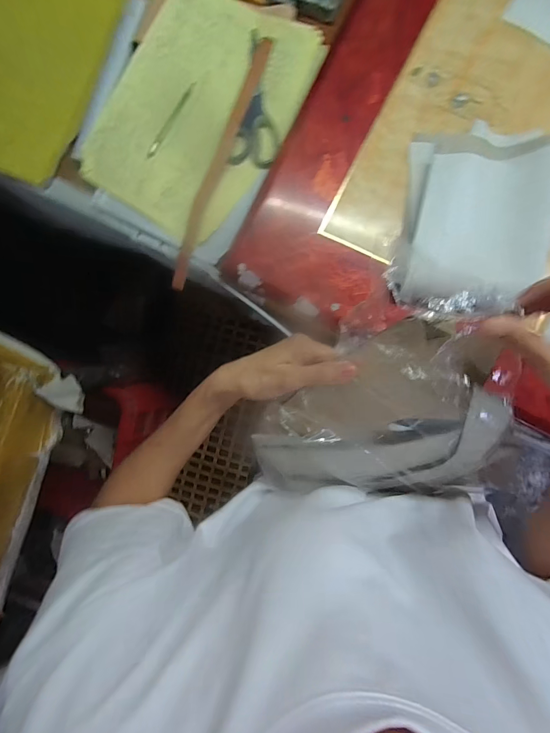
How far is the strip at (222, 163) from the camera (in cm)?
49.9
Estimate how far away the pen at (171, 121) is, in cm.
51.0
